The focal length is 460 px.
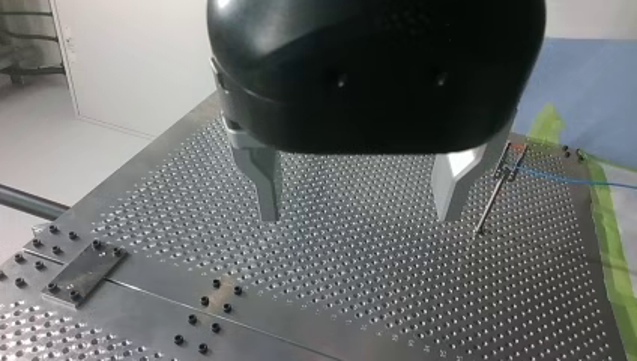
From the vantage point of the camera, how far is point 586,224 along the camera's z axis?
2.673ft

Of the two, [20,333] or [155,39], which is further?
[155,39]

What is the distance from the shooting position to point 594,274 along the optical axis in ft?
2.336

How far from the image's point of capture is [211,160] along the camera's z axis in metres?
0.809

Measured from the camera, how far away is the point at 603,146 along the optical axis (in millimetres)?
1165

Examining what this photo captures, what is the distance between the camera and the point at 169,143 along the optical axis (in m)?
0.829

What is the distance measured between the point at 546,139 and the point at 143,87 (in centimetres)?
149.7

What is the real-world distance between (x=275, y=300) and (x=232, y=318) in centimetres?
6.0

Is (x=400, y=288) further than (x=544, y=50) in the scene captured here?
No

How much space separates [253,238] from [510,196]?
48.9 centimetres

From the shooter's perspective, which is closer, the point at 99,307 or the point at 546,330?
the point at 99,307

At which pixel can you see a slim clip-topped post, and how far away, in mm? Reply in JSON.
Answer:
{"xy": [493, 199], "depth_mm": 701}

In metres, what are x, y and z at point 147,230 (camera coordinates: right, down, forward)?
(-0.250, 0.051, 0.650)

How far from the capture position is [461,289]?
2.126ft

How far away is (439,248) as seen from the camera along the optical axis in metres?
0.709

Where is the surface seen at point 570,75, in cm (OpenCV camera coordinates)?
(69.2, -33.4, 128.7)

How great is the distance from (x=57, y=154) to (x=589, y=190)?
1.849 meters

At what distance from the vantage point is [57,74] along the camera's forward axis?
2173 millimetres
